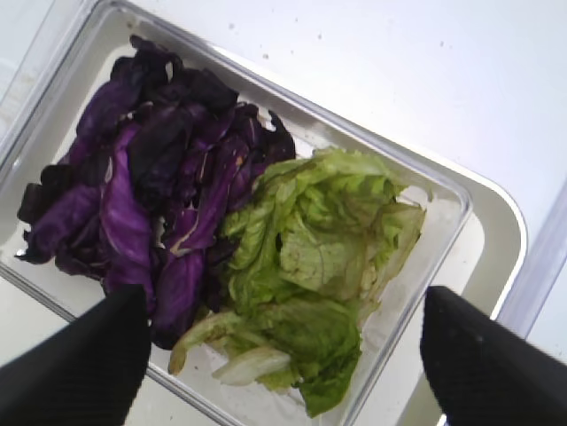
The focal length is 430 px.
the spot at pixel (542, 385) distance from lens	7.2 cm
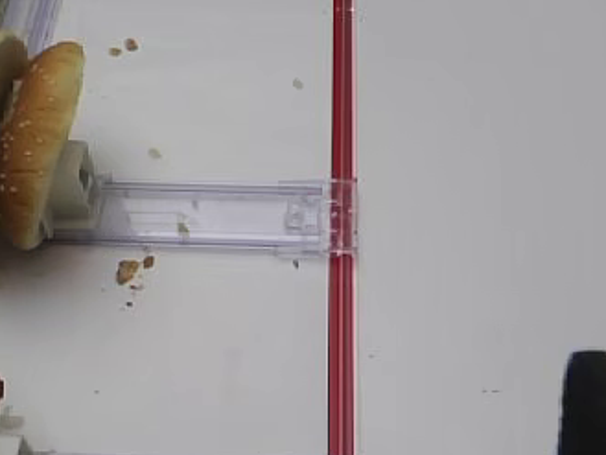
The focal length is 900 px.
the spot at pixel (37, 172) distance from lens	33.4 cm
